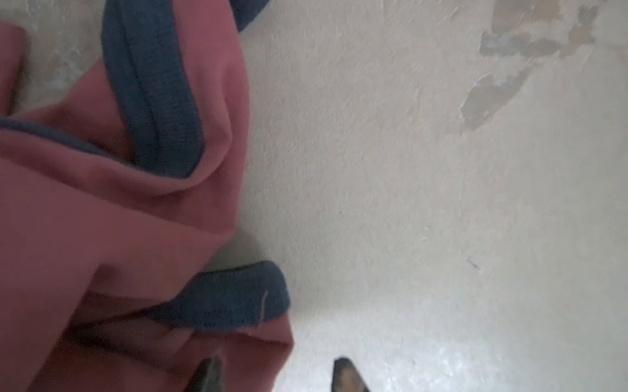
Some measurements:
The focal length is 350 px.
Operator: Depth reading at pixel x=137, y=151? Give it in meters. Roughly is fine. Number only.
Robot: 0.11
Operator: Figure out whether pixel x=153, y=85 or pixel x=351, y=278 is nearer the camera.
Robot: pixel x=153, y=85
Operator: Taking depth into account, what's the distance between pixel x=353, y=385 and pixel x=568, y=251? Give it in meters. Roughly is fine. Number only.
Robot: 0.12
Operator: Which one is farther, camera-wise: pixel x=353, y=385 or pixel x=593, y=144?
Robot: pixel x=593, y=144
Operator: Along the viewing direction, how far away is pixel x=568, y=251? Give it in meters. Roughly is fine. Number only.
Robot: 0.16
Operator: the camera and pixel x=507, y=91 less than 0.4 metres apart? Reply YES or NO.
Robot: YES.
